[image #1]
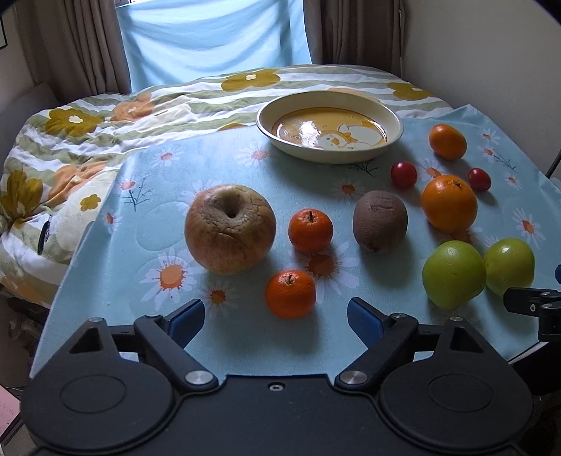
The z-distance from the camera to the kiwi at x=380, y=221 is 8 inches.
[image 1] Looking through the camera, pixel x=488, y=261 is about 7 inches away.
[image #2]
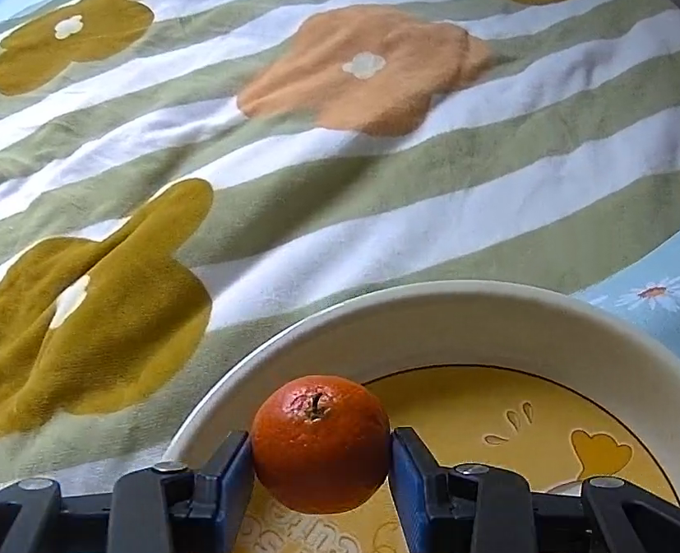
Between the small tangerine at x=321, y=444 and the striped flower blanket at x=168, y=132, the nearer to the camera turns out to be the small tangerine.
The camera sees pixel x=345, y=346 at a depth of 8 inches.
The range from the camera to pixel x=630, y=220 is 19 inches.
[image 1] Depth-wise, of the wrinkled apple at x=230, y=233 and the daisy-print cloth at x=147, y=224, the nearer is the wrinkled apple.
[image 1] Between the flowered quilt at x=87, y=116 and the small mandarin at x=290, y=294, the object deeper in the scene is the flowered quilt.
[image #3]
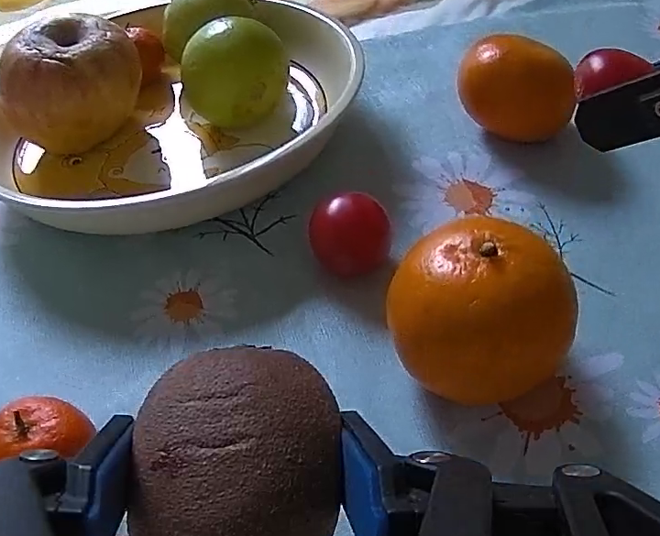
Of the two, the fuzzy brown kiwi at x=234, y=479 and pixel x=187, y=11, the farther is pixel x=187, y=11.
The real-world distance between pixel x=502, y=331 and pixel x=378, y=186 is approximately 5 inches.
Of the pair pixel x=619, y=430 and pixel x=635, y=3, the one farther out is pixel x=635, y=3.
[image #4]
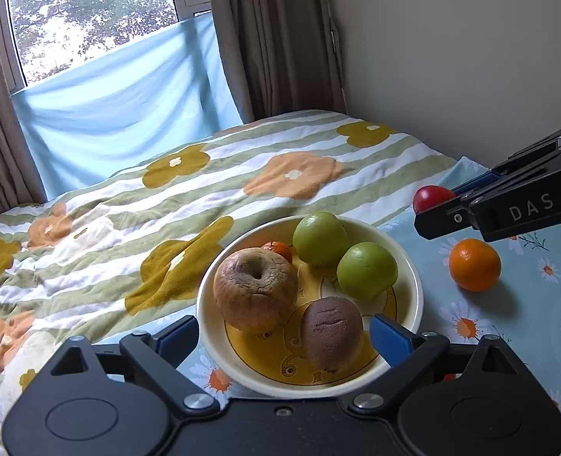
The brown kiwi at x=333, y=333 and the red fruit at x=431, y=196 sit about 5 inches from each other.
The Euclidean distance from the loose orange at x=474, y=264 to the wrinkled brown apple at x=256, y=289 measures 8 inches.
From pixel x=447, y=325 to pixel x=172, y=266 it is 21 inches.
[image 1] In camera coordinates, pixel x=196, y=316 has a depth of 5 inches.
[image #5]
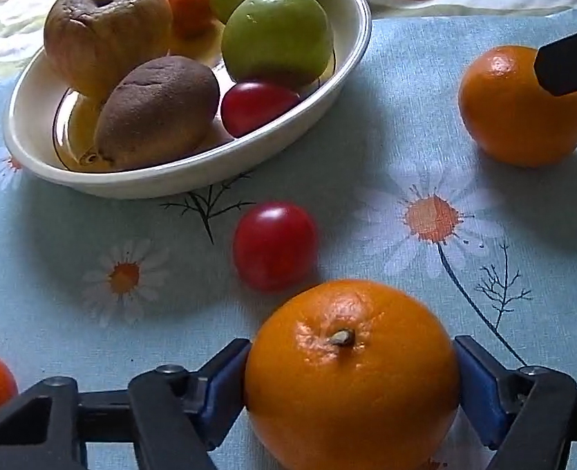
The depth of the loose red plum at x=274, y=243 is 7 inches.
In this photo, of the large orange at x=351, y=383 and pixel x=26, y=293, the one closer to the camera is the large orange at x=351, y=383.
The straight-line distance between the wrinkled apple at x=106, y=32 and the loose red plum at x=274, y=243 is 6 inches.
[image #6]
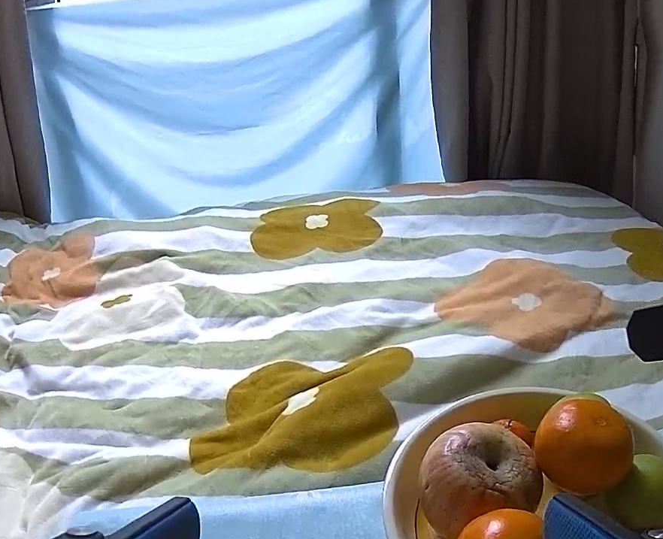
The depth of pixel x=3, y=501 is 23 inches.
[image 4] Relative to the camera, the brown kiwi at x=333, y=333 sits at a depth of 8 inches.
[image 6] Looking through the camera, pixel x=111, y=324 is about 36 inches away.
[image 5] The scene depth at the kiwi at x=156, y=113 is 8 inches.
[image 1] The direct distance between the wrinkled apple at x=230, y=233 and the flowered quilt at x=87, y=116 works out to 51 inches.
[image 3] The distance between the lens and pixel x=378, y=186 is 12 inches.
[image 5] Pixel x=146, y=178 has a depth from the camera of 7 inches.
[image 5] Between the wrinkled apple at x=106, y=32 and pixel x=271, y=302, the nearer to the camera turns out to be pixel x=271, y=302.
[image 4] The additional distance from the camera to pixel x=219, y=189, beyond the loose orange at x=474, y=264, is 24 inches.
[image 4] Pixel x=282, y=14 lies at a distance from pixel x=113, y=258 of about 49 inches.
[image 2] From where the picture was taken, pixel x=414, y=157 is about 22 inches away.
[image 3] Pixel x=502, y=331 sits 7 inches from the camera.
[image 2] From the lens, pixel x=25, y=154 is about 26 inches away.
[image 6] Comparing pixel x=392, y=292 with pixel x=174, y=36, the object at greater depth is pixel x=174, y=36.
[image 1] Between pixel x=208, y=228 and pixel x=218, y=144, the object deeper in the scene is pixel x=218, y=144.
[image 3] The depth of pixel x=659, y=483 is 7 inches.
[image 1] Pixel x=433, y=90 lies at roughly 39 inches from the camera.
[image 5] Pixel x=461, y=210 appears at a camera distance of 8 inches.
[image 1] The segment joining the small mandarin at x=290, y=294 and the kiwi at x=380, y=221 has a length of 4 inches.
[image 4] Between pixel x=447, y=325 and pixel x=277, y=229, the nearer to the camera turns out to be pixel x=447, y=325.
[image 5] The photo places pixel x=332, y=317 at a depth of 5 inches.
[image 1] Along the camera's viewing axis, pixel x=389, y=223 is 8 inches out.
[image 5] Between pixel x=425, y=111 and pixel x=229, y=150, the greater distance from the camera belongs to pixel x=425, y=111.
